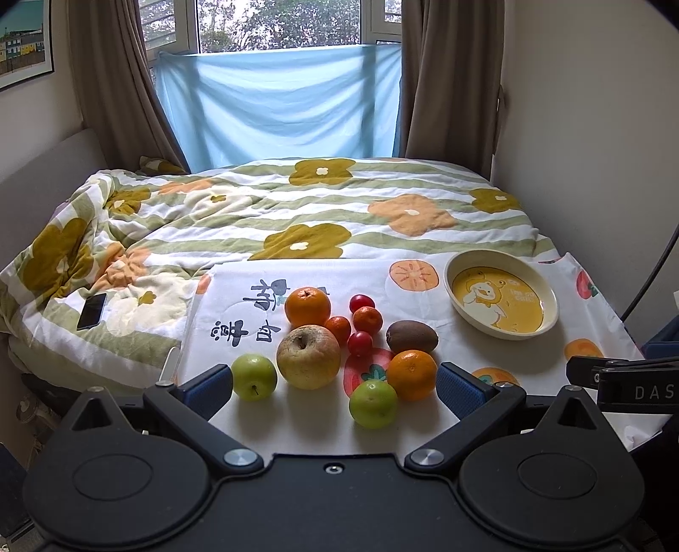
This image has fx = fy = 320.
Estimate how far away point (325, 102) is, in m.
1.450
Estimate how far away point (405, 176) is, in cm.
123.3
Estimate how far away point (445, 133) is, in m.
1.418
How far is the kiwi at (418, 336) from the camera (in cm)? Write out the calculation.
Actual span: about 6.7 cm
Opposite edges: (385, 337), (438, 336)
Apparent span = sqrt((438 - 385)^2 + (337 - 336)^2) = 53 px
Distance = focal length * actual span / apparent span = 320 * 6.7 / 53 = 40.5 cm
